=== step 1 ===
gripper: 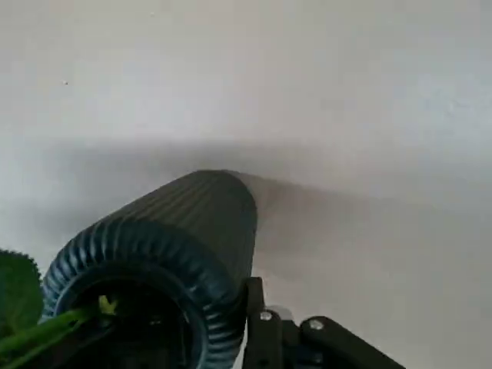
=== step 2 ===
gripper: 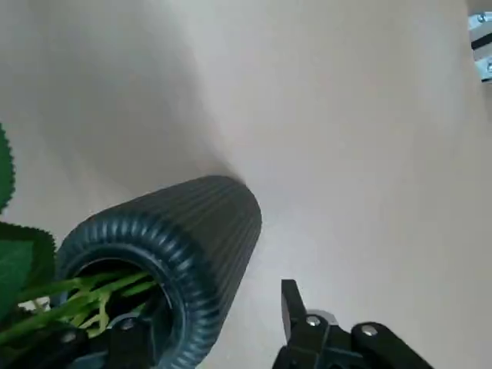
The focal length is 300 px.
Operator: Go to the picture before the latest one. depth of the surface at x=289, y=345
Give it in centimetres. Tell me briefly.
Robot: Approximately 8.4 cm.
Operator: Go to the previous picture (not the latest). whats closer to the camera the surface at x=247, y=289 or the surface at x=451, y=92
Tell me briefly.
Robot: Going with the surface at x=247, y=289.
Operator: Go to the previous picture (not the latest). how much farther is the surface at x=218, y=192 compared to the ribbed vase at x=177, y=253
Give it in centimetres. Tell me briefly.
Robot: Estimated 10.8 cm.
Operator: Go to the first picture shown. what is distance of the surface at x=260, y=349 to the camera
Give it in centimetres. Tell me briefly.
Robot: The surface at x=260, y=349 sits about 8.4 cm away.
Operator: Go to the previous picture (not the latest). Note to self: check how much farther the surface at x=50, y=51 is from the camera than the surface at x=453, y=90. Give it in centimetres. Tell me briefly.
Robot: Around 12.4 cm, I think.
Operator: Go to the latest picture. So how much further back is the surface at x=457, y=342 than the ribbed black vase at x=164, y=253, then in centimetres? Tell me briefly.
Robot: That's about 25.7 cm.
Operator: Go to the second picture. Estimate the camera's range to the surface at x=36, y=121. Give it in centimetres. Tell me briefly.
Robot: The depth is 31.9 cm.
